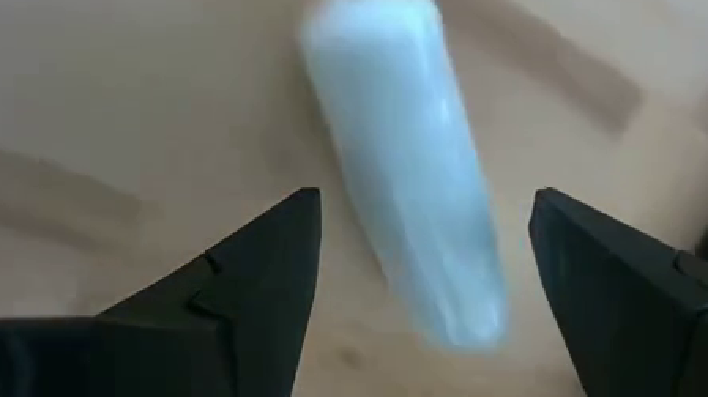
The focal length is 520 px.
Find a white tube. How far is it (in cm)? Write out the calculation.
Pixel: (401, 163)
Endpoints: (345, 186), (475, 150)
Size in the image = √((475 - 345)² + (186 - 150)²) = 135 px
True size ≈ 3.1 cm
Depth = focal length · true size / size in the image = 520 · 3.1 / 135 = 11.9 cm
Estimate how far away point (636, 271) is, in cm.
7.0
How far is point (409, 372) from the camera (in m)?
0.142
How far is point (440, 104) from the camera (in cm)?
11.1
